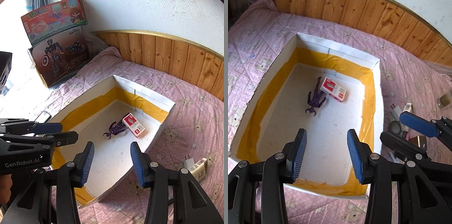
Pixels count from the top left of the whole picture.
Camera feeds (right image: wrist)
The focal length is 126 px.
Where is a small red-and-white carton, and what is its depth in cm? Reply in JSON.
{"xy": [333, 92], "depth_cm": 32.5}
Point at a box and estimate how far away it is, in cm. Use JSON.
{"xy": [377, 78], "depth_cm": 27.0}
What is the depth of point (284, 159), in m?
0.072
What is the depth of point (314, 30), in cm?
48.4
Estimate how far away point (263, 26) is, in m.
0.449
